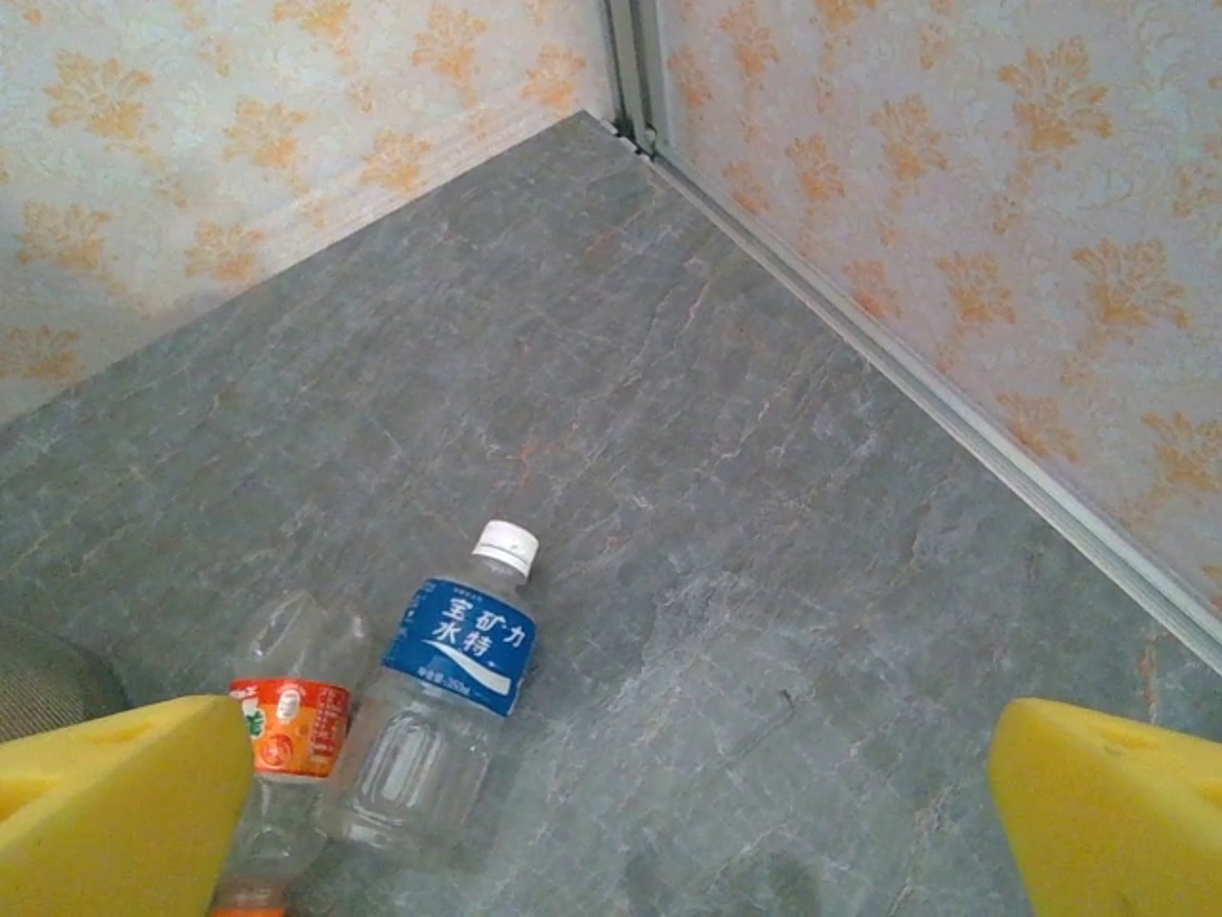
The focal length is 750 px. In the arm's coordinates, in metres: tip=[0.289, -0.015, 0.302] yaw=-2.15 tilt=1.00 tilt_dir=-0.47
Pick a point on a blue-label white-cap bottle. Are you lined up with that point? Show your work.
Blue-label white-cap bottle: at (401, 793)
Spot straight below the gripper: (727, 848)
Error right in the image ≈ -0.137 m
Error up in the image ≈ 0.020 m
Image right, in the arm's axes = (cos(yaw), sin(yaw)) = (cos(-2.15), sin(-2.15)) = (-0.547, -0.837)
Image up, in the arm's axes = (-sin(yaw), cos(yaw)) = (0.837, -0.547)
Move = error right · image right + error up · image up = -0.137 · (-0.547, -0.837) + 0.020 · (0.837, -0.547) = (0.092, 0.104) m
New position = tip + move = (0.289, -0.015) + (0.092, 0.104) = (0.381, 0.089) m
Length of the move = √(0.092² + 0.104²) = 0.139 m
Lined up (within 0.02 m)? 0.139 ≥ 0.02, so no
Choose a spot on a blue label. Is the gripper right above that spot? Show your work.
Blue label: at (464, 640)
Spot straight below the gripper: (727, 848)
Error right in the image ≈ -0.112 m
Error up in the image ≈ 0.083 m
Image right, in the arm's axes = (cos(yaw), sin(yaw)) = (cos(-2.15), sin(-2.15)) = (-0.547, -0.837)
Image up, in the arm's axes = (-sin(yaw), cos(yaw)) = (0.837, -0.547)
Move = error right · image right + error up · image up = -0.112 · (-0.547, -0.837) + 0.083 · (0.837, -0.547) = (0.131, 0.048) m
New position = tip + move = (0.289, -0.015) + (0.131, 0.048) = (0.420, 0.033) m
Length of the move = √(0.131² + 0.048²) = 0.140 m
Lined up (within 0.02 m)? 0.140 ≥ 0.02, so no
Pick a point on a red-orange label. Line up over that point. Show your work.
Red-orange label: at (294, 717)
Spot straight below the gripper: (727, 848)
Error right in the image ≈ -0.191 m
Error up in the image ≈ 0.052 m
Image right, in the arm's axes = (cos(yaw), sin(yaw)) = (cos(-2.15), sin(-2.15)) = (-0.547, -0.837)
Image up, in the arm's axes = (-sin(yaw), cos(yaw)) = (0.837, -0.547)
Move = error right · image right + error up · image up = -0.191 · (-0.547, -0.837) + 0.052 · (0.837, -0.547) = (0.148, 0.131) m
New position = tip + move = (0.289, -0.015) + (0.148, 0.131) = (0.437, 0.116) m
Length of the move = √(0.148² + 0.131²) = 0.198 m
Lined up already (within 0.02 m)? 0.198 ≥ 0.02, so no
